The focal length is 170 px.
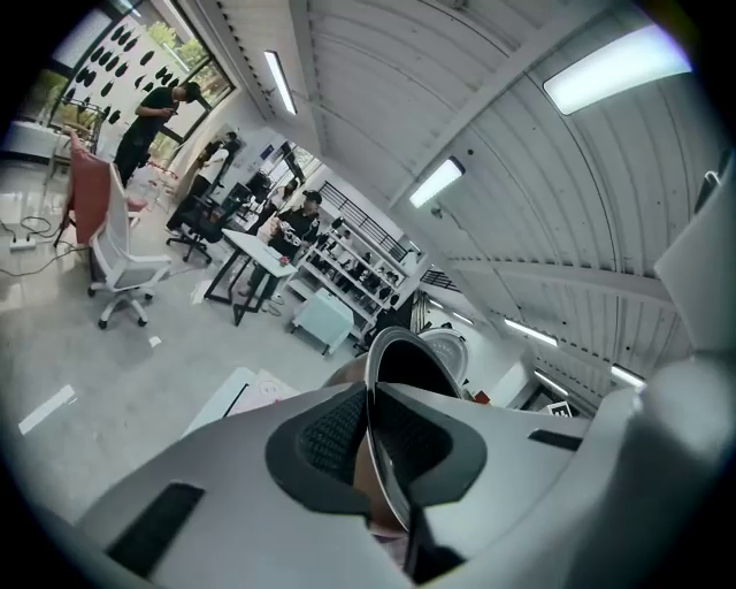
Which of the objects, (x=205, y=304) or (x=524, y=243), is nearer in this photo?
(x=205, y=304)

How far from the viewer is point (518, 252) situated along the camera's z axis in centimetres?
198.3

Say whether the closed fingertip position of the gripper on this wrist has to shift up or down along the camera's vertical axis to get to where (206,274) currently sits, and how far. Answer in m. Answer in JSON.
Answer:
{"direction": "up", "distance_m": 0.347}

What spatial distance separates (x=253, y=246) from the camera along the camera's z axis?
57.87 inches

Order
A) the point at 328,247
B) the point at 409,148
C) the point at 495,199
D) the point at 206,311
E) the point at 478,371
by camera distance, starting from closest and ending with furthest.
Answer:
the point at 206,311 → the point at 495,199 → the point at 409,148 → the point at 328,247 → the point at 478,371

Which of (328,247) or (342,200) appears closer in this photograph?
(328,247)

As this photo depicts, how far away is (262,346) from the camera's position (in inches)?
63.36

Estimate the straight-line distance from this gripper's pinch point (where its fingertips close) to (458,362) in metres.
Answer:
0.443

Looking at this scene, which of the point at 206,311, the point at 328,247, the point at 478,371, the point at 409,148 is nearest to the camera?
the point at 206,311

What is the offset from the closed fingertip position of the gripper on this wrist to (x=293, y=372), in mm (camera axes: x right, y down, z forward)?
(-762, 714, 1554)

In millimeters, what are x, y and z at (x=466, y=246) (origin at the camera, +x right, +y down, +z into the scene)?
(1864, -968, 2936)

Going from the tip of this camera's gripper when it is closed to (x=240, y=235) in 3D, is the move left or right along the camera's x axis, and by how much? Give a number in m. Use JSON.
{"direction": "left", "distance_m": 1.260}

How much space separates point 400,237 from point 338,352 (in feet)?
11.287

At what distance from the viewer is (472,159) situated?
1.384 metres

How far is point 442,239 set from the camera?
3.398m

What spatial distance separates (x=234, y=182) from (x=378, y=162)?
332.4 centimetres

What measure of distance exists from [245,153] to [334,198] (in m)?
2.423

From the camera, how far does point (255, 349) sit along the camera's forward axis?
4.956 feet

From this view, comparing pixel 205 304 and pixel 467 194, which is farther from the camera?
pixel 467 194

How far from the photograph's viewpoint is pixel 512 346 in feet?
12.516

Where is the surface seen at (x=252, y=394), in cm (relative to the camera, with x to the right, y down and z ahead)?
(-31.3, 26.3, 39.6)

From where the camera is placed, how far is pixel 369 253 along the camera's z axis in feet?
12.424

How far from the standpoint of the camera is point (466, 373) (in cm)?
45.1

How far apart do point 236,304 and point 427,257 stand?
373.9 centimetres

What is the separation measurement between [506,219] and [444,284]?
322.1 centimetres

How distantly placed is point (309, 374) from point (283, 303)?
1405mm

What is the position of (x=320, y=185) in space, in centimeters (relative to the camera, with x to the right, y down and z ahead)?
(-122.9, -301.1, 411.1)
